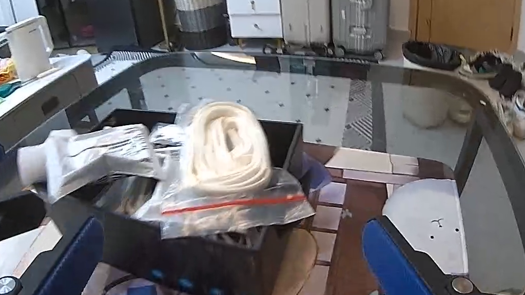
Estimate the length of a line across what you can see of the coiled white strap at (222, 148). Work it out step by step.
True span ≈ 5.3 cm
Endpoints: (182, 148), (269, 148)
Span in the image = 269 - 182 = 87 px
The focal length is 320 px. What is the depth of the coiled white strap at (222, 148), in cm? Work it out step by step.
Depth = focal length * true span / span in the image = 320 * 5.3 / 87 = 19.5 cm
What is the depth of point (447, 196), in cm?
23.7
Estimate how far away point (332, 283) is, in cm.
19.1
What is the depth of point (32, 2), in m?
2.511
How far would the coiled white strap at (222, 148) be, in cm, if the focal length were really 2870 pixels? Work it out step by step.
Depth = focal length * true span / span in the image = 2870 * 5.3 / 87 = 174.8 cm
